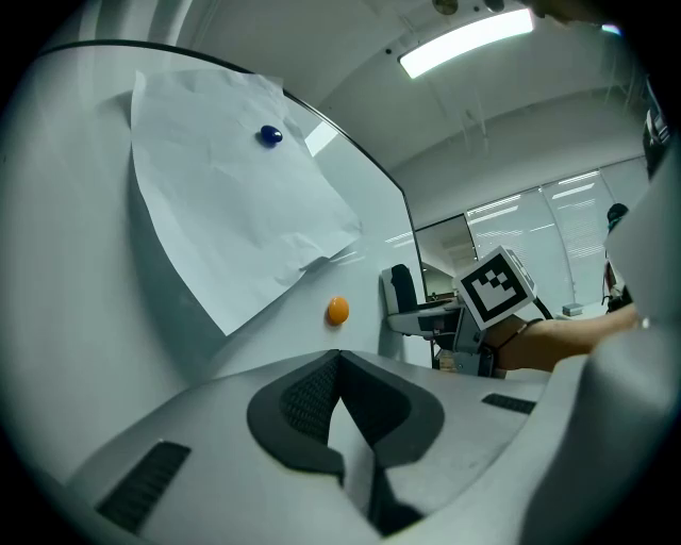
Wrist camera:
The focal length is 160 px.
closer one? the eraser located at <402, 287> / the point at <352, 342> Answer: the point at <352, 342>
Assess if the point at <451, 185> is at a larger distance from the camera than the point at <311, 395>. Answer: yes
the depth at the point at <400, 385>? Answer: 63mm
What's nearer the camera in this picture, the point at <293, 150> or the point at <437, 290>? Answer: the point at <293, 150>
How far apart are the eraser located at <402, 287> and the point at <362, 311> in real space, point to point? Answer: 81mm
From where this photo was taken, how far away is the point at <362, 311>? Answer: 215mm
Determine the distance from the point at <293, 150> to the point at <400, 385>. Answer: 260mm
